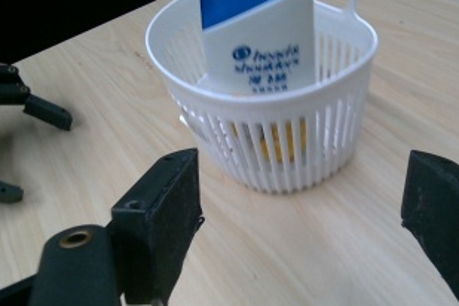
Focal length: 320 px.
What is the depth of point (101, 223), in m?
0.25
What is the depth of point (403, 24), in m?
0.36
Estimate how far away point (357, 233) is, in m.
0.22
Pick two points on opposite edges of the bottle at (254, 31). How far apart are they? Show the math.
Physical size: about 5.3 cm
Edge pixels: (202, 31), (312, 31)
Apparent size = 312 - 202 = 110 px
